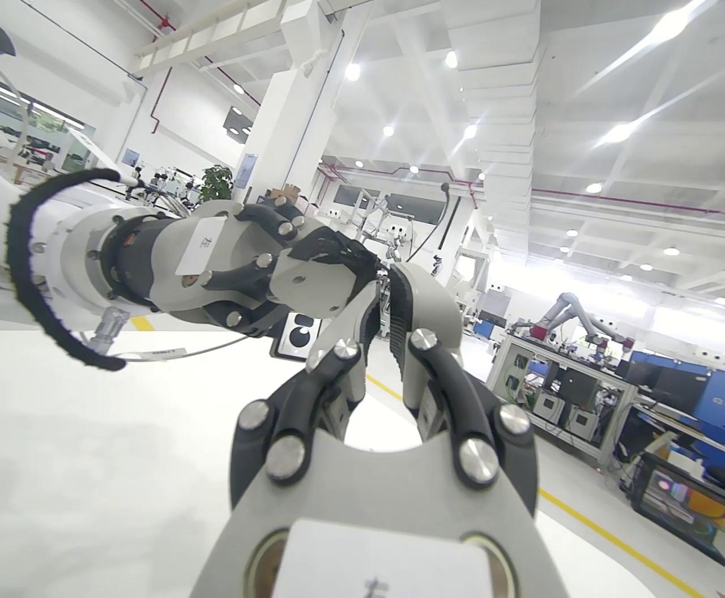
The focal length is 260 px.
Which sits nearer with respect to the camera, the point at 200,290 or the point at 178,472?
the point at 200,290

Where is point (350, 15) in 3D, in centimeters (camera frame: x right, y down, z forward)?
(-66.9, -532.8, 508.7)

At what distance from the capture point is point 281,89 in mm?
5210

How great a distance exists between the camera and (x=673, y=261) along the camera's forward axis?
6.158 m

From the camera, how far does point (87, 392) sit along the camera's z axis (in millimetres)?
356

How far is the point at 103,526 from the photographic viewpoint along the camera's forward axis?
0.740 feet

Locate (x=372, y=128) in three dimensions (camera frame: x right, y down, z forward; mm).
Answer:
(-323, -4357, 7259)

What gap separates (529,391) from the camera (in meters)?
2.984

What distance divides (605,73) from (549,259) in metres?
4.045

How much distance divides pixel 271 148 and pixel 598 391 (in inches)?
260.09

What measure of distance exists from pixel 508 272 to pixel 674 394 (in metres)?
5.229

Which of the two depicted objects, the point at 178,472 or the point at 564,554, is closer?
the point at 178,472

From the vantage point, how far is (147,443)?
321 millimetres

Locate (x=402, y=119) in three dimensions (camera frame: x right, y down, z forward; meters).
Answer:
(0.505, -4.304, 6.742)

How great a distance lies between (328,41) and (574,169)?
20.502ft

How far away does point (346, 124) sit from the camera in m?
7.361

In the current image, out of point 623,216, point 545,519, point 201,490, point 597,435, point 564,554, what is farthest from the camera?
point 623,216

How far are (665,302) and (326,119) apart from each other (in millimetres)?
9079

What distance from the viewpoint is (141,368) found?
0.444 metres

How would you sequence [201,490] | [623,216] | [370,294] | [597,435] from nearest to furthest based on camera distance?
[370,294], [201,490], [597,435], [623,216]

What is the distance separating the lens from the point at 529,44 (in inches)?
165.06

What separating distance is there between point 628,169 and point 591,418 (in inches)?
225.21

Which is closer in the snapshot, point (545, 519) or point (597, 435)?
point (545, 519)
